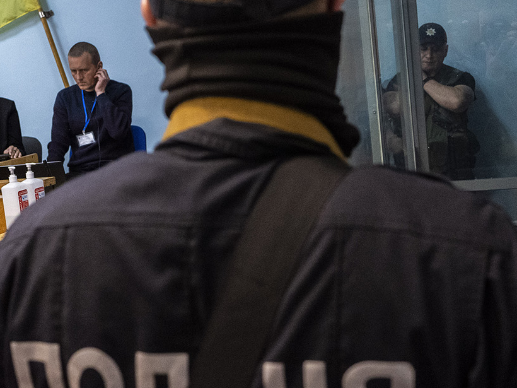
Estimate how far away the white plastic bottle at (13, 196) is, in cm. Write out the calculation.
Edges: (10, 165), (17, 217)
Actual span ≈ 21.6 cm
Apparent span = √((17 − 10)² + (217 − 165)²) = 52 px
Focal length ≈ 800 px
Depth = focal length × actual span ÷ apparent span = 800 × 21.6 ÷ 52 = 332.3 cm
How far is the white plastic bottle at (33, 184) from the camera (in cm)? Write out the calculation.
Edges: (27, 164), (38, 198)
Actual span ≈ 15.6 cm
Apparent span = √((38 − 27)² + (198 − 164)²) = 36 px
Depth = focal length × actual span ÷ apparent span = 800 × 15.6 ÷ 36 = 346.7 cm
